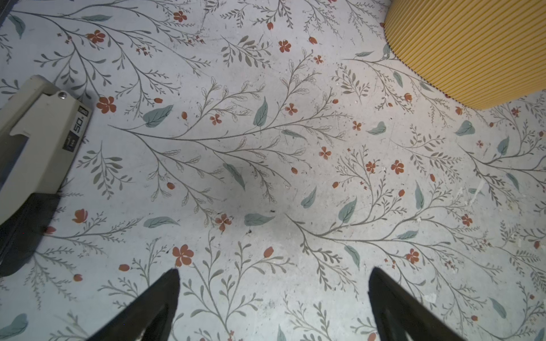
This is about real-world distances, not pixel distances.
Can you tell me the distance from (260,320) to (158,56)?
0.920ft

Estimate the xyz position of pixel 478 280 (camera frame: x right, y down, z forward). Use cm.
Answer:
(24.0, 11.9, 22.3)

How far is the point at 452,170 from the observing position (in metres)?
0.24

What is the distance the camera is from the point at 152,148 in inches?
7.73

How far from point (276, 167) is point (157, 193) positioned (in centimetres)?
12.2

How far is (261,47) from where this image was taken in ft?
0.77

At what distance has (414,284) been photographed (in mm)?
211

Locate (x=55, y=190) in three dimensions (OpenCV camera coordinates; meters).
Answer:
(-0.195, 0.016, 0.171)

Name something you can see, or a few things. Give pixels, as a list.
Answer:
- beige stapler (38, 133)

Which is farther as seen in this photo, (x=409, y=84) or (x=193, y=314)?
(x=409, y=84)

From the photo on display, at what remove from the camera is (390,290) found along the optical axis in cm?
7.4

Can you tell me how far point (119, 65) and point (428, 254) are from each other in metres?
0.40

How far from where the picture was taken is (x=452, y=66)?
0.753ft

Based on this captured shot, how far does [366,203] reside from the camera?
0.22 m

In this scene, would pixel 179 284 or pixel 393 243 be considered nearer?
pixel 179 284

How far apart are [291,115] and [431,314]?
196 millimetres

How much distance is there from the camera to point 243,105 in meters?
0.22
